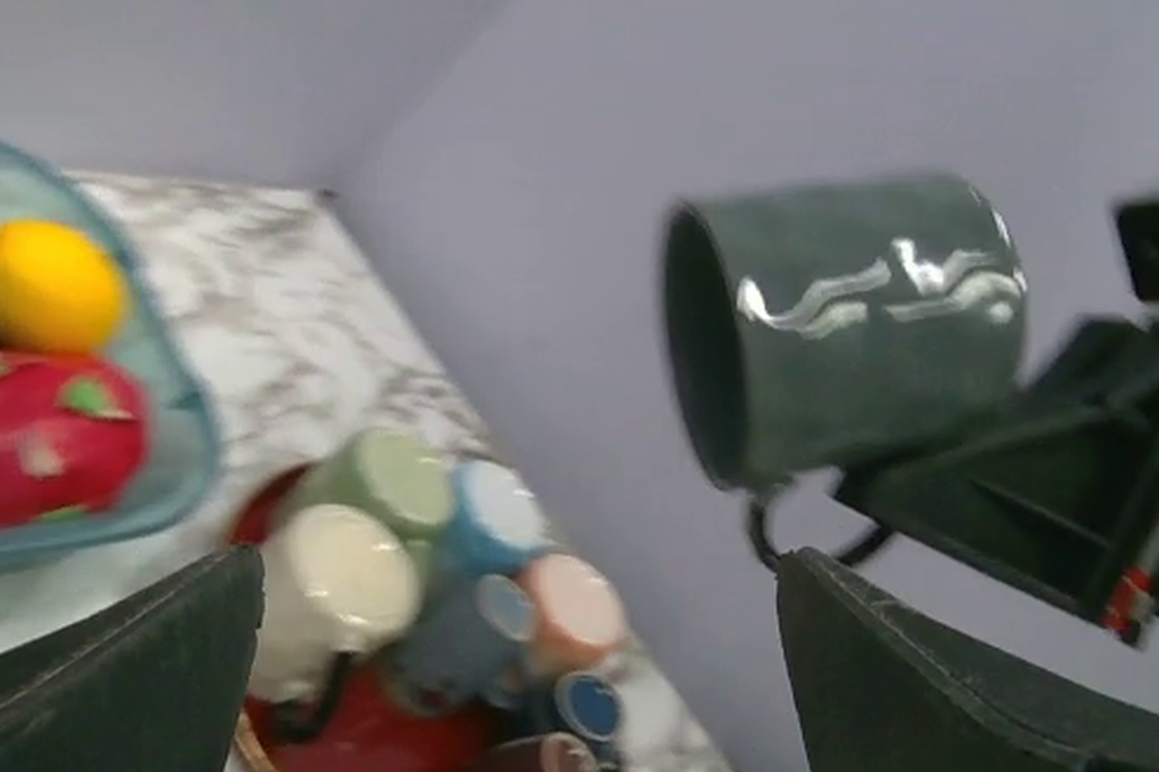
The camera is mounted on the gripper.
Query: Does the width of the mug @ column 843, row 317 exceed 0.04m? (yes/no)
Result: yes
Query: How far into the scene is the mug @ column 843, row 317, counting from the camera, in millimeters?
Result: Approximately 246mm.
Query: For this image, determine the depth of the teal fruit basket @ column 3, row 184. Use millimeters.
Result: It's roughly 491mm from the lens.
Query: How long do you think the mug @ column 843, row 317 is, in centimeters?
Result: Looks like 11.2cm.
